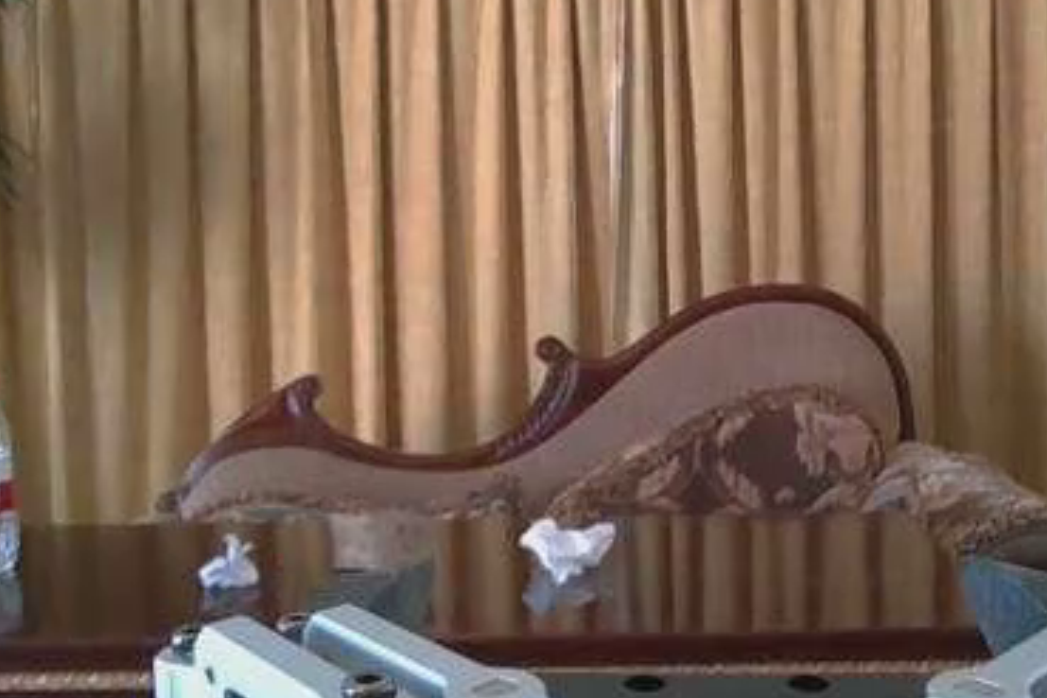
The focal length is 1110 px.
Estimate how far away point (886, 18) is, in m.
3.105
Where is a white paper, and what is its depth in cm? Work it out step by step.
Location: (566, 554)
Endpoints: (525, 550), (602, 554)
Size in pixels = √((602 − 525)² + (554 − 550)²) = 77 px
Real size ≈ 7.9 cm
Distance = focal length × real size / size in pixels = 1110 × 7.9 / 77 = 113.9 cm
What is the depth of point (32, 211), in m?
3.055
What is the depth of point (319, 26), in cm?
307.0
